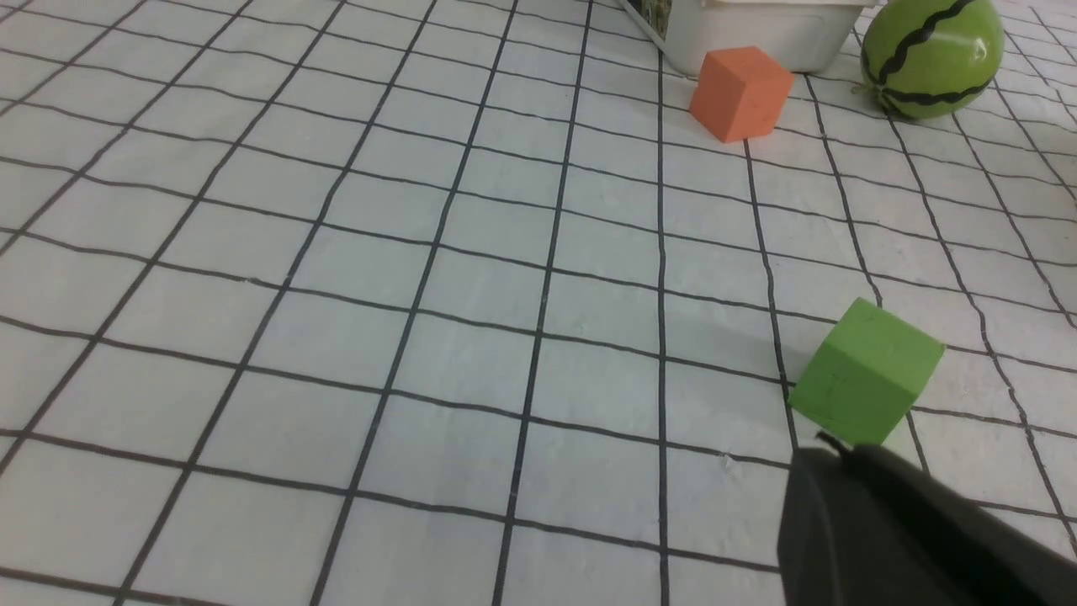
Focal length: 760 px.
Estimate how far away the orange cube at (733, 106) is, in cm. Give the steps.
Real size ≈ 5.2 cm
Opposite edges: (719, 141), (758, 48)
Apparent size = √((758 − 719)² + (141 − 48)²) = 101 px
Depth = focal length × real size / apparent size = 760 × 5.2 / 101 = 39.1 cm
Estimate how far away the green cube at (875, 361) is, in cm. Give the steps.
Real size ≈ 4.7 cm
Opposite edges: (828, 432), (903, 320)
Apparent size = √((903 − 828)² + (432 − 320)²) = 135 px
Depth = focal length × real size / apparent size = 760 × 4.7 / 135 = 26.5 cm
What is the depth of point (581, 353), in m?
0.279
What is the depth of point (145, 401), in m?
0.233
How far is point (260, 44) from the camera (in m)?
0.389
